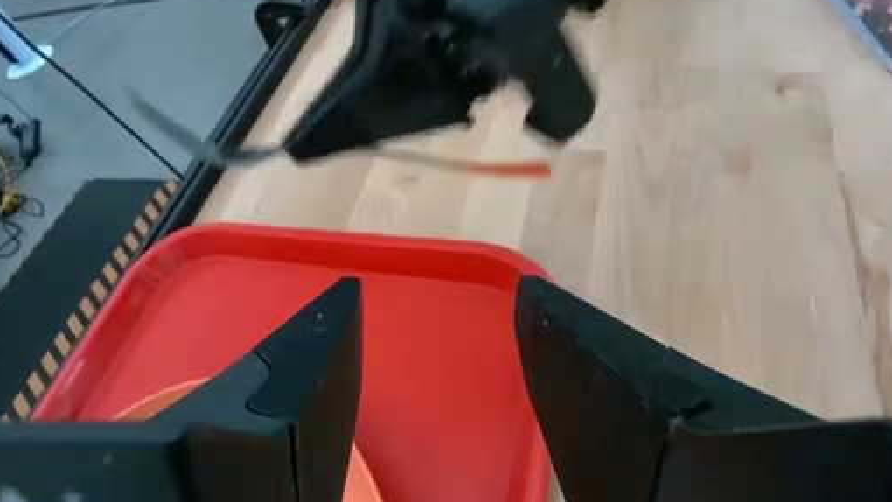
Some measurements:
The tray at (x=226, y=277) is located 39.7 cm from the end effector's fingertips.
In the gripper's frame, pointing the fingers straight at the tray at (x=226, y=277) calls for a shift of 14.7 cm to the left and 16.1 cm down.
